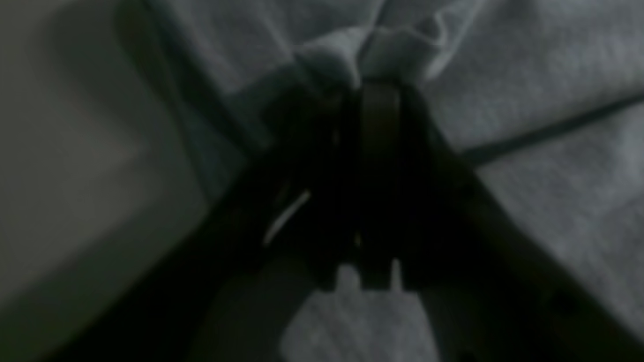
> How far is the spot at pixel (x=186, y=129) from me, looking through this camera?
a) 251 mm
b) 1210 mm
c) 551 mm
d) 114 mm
d) 114 mm
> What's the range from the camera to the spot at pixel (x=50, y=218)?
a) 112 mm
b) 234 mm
a) 112 mm
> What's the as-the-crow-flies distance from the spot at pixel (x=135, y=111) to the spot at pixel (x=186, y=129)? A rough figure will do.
13 mm
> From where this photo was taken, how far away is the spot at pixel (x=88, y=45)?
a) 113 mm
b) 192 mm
a) 113 mm
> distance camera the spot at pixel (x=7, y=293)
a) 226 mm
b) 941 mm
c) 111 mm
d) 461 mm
c) 111 mm
